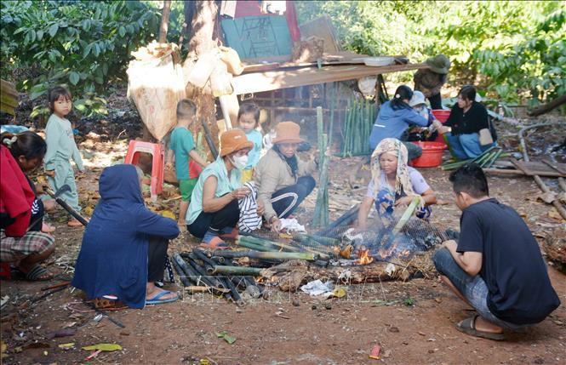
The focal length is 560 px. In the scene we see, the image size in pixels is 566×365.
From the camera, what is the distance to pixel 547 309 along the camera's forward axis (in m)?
3.94

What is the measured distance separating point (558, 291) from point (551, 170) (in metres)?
4.47

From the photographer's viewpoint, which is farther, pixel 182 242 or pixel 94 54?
pixel 94 54

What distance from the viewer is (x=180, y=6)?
18.9 metres

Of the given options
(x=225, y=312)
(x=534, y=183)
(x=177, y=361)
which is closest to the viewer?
(x=177, y=361)

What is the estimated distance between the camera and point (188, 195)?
7.00m

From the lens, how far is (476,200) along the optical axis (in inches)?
162

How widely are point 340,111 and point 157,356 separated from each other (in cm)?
794

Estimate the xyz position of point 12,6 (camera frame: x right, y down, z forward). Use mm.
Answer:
(-5267, -3429, 10930)

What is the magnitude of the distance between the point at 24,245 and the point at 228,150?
6.95 ft

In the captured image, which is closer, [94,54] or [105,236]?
[105,236]

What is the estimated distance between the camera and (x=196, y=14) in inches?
348

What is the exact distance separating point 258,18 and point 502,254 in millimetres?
9680

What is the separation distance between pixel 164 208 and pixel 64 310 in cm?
317

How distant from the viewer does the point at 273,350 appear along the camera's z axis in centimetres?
389

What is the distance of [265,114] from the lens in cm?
1112

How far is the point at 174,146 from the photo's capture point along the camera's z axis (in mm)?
6930

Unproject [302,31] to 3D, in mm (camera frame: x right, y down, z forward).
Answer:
(480, -3690, 13758)

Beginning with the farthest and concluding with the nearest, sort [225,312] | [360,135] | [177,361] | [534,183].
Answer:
[360,135] → [534,183] → [225,312] → [177,361]

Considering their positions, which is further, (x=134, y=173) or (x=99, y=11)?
(x=99, y=11)

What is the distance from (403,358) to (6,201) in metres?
2.94

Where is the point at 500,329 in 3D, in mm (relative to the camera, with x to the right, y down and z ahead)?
(1589, 1078, 4113)

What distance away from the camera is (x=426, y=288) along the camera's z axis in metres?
5.09
